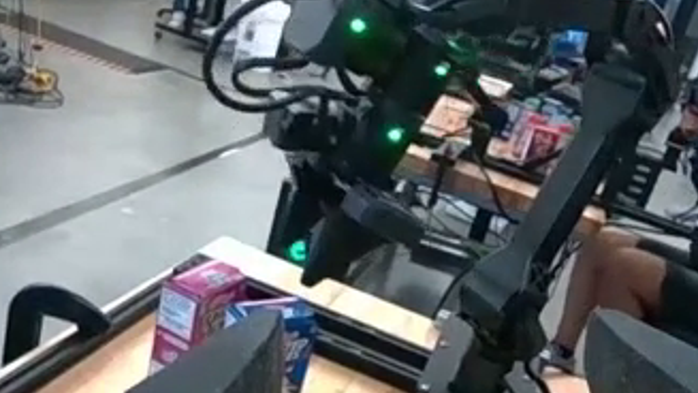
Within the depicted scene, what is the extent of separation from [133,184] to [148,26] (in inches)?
138.47

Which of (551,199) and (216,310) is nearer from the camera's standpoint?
(216,310)

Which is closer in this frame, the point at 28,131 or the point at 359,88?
the point at 359,88

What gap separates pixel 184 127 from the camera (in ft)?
14.43

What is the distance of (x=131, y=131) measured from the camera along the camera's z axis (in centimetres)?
409.3

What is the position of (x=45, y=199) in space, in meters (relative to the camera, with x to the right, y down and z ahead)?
(-1.289, 0.016, 3.009)

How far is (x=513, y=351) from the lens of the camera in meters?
0.72

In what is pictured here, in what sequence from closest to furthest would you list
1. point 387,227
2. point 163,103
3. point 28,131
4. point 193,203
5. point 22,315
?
point 387,227
point 22,315
point 193,203
point 28,131
point 163,103

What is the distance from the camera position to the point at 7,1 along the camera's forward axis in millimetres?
4975

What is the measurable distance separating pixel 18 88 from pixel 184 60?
6.271 ft

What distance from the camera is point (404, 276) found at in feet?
8.94

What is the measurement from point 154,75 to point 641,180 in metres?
4.11

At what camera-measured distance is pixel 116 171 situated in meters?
3.48

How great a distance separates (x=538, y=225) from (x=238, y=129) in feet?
13.39

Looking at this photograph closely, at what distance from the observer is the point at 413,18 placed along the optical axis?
504 millimetres

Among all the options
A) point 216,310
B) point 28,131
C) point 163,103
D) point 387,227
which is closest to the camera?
point 387,227

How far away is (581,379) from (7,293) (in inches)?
80.23

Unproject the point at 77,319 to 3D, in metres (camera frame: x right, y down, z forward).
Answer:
(-0.267, 0.122, 0.690)

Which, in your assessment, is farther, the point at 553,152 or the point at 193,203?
the point at 193,203

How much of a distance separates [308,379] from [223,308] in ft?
0.54

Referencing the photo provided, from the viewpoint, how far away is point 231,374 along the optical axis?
80 millimetres

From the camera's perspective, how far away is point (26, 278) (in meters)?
2.42

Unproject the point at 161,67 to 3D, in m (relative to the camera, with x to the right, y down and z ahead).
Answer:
(-1.461, -1.006, 5.525)
